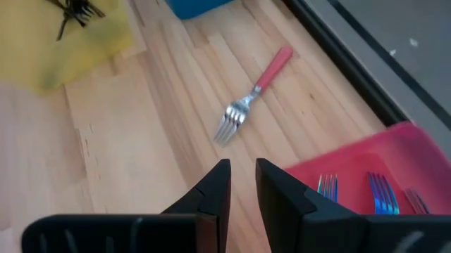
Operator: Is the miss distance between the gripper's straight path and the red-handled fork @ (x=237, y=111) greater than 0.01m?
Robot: Yes.
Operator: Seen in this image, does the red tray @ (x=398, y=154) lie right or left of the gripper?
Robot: Right.
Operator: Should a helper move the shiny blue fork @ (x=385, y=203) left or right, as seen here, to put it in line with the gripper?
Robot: Left.
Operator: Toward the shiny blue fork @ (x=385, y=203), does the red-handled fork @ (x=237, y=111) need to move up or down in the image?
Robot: Down.
